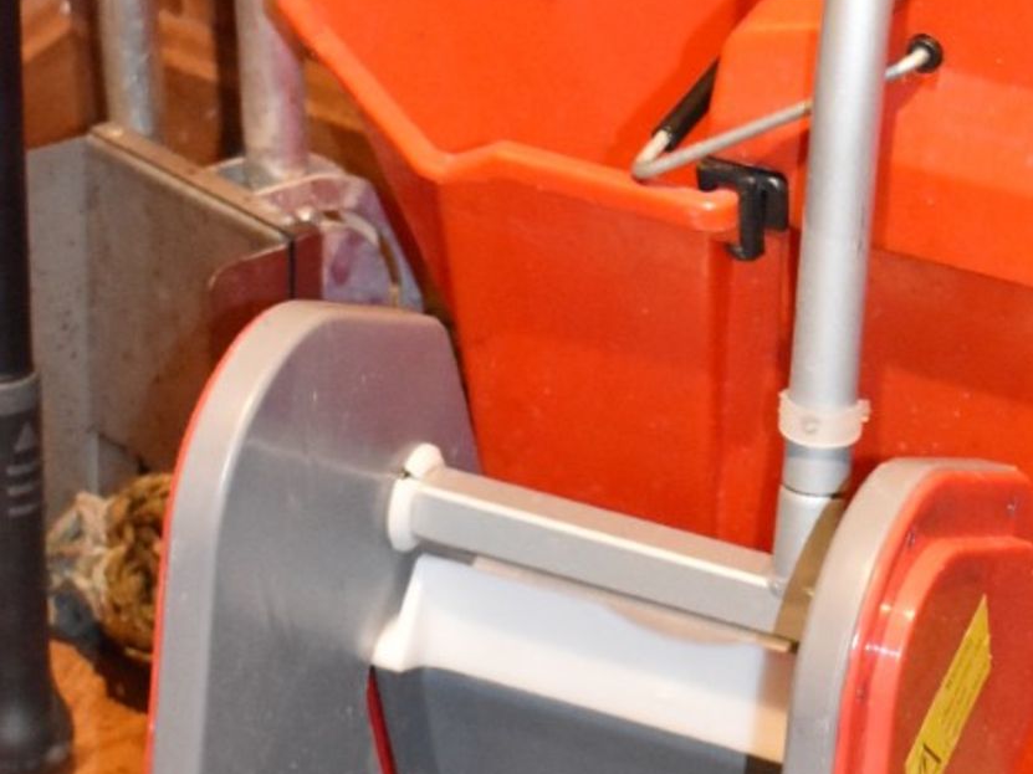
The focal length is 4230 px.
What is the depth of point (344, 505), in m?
1.511
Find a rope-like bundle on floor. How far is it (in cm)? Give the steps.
Position in the image: (113, 562)
Edges: (106, 635), (121, 487)
Apparent size = sqrt((121 - 106)^2 + (635 - 487)^2) = 149 px
True size: about 6.6 cm
Depth = focal length * true size / apparent size = 4230 * 6.6 / 149 = 187.4 cm
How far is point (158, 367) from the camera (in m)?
1.892
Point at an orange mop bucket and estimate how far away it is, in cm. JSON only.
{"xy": [1023, 180], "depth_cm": 148.2}
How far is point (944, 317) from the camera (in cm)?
153.2
